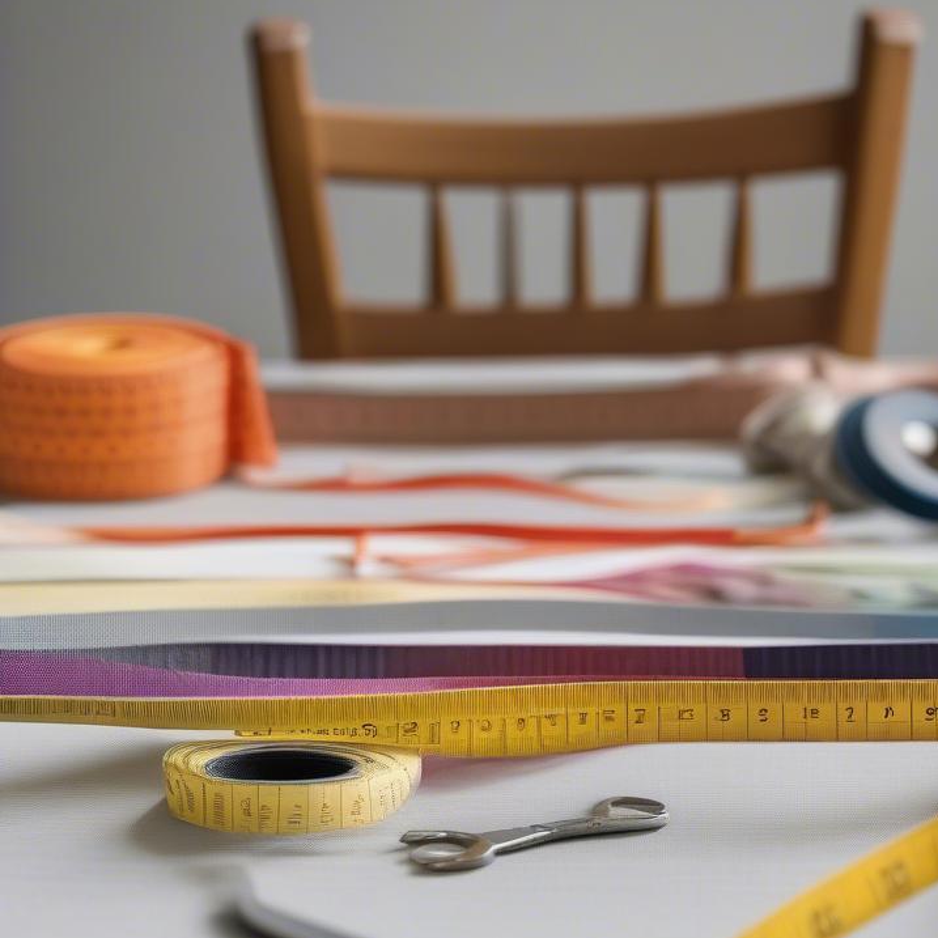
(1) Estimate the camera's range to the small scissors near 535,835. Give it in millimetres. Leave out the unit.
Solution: 713
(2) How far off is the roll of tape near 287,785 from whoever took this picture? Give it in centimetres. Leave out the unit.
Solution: 71
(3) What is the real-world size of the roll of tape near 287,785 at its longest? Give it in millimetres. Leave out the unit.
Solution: 69
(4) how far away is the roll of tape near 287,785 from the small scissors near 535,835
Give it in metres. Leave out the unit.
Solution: 0.07
